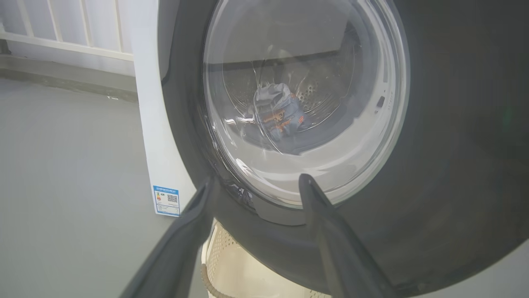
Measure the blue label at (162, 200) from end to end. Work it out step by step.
Physical size ≈ 7.6 cm
Edges: (153, 202), (179, 199)
Size in the image = √((179 − 153)² + (202 − 199)²) = 26 px
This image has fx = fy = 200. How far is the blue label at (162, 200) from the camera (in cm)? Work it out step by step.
Distance from the camera = focal length × physical size / size in the image = 200 × 7.6 / 26 = 58.5 cm
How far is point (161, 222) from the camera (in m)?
0.602
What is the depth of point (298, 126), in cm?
48.3
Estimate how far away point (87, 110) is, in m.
1.040
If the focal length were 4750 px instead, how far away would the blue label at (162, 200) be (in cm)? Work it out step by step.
Distance from the camera = focal length × physical size / size in the image = 4750 × 7.6 / 26 = 1388.5 cm
